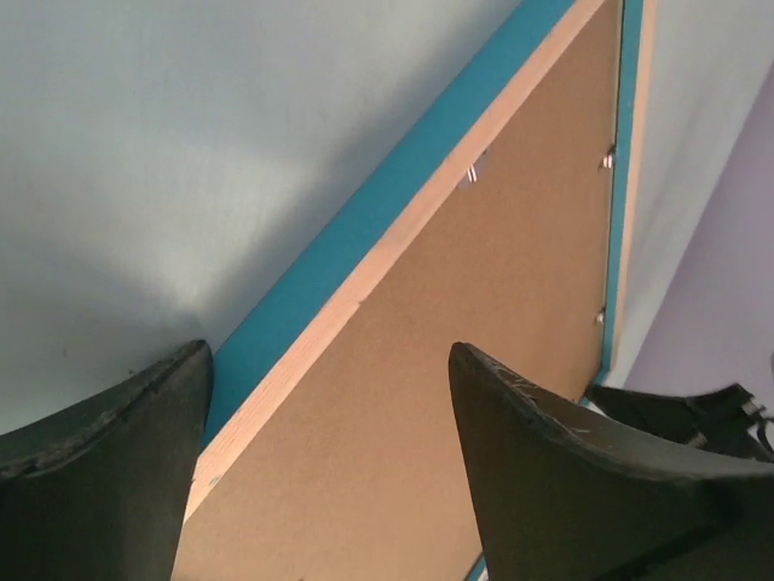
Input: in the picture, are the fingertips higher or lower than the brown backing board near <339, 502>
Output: higher
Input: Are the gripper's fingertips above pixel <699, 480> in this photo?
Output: yes
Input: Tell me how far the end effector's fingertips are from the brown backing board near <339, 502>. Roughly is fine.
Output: approximately 9 cm
